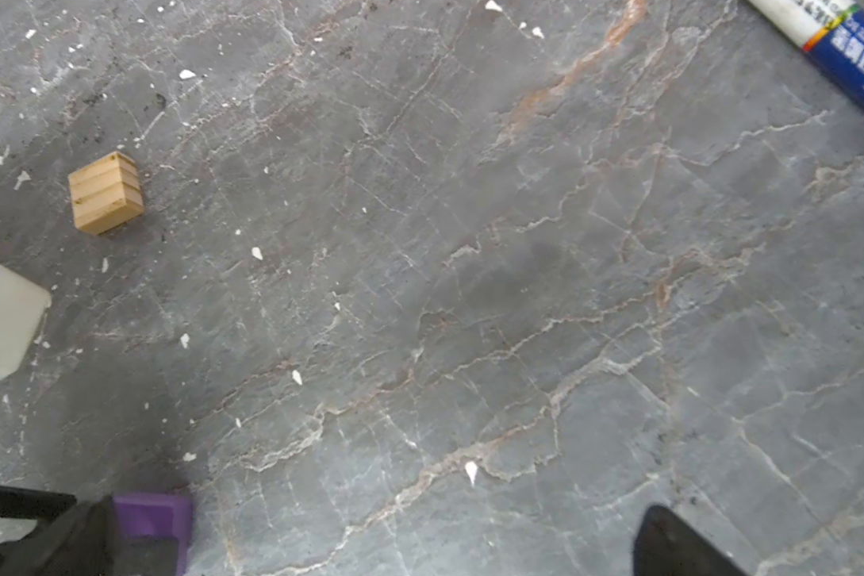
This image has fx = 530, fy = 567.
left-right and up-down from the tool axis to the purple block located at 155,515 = left: 87 millimeters, down: 108 millimeters
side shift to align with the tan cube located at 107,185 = left: 129 millimeters
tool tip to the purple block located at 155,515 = 161 millimeters
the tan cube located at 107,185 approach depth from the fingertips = 183 millimeters
